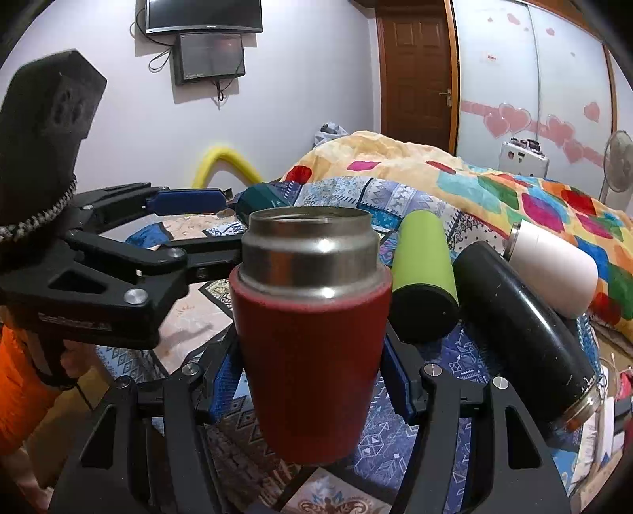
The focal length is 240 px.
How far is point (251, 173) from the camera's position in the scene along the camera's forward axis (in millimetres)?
1396

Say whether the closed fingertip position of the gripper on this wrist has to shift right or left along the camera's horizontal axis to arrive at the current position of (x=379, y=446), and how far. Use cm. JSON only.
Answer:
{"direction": "right", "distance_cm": 4.5}

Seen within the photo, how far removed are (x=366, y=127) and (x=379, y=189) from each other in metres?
2.31

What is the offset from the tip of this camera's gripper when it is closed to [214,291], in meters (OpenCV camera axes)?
(-0.110, -0.003, 0.136)

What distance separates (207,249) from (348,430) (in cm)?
10.0

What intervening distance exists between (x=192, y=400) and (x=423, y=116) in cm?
284.7

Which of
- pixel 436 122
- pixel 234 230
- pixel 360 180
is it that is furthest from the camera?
pixel 436 122

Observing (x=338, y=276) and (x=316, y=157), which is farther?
(x=316, y=157)

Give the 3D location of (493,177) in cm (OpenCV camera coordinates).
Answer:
(57.4, -26.6, 57.2)

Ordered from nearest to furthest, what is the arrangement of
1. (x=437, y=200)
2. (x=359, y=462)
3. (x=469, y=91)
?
(x=359, y=462) < (x=437, y=200) < (x=469, y=91)

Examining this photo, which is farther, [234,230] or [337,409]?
[234,230]

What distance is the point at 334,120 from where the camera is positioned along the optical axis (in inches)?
74.42

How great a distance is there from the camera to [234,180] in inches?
53.33

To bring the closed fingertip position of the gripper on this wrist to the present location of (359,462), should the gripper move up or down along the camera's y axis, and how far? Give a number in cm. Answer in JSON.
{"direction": "down", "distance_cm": 9.1}

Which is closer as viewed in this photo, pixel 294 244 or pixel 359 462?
pixel 294 244

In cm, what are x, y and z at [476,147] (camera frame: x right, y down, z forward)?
(134.2, -92.8, 147.3)

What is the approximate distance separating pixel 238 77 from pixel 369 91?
1748 mm

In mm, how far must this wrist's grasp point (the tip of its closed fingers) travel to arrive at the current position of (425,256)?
123

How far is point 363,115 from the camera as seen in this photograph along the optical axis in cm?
223.0

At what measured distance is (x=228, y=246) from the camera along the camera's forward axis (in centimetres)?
9.8

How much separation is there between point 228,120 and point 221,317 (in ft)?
4.31

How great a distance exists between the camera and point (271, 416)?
0.286 ft

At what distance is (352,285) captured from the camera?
0.230 ft

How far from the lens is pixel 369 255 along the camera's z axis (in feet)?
0.24

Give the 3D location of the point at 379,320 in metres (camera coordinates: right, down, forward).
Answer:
(0.023, 0.019, 0.077)

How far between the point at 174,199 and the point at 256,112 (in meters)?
1.45

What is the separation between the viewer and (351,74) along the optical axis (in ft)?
5.99
